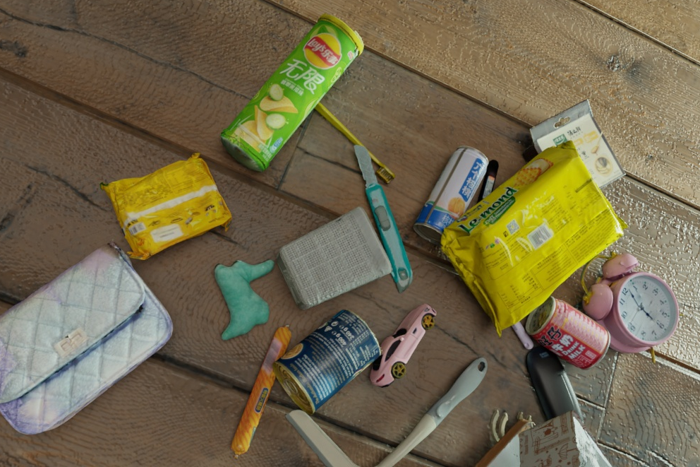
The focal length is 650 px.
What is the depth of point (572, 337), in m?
0.841
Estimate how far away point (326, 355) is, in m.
0.737
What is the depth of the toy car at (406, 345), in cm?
81.8
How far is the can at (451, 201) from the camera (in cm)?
88.4
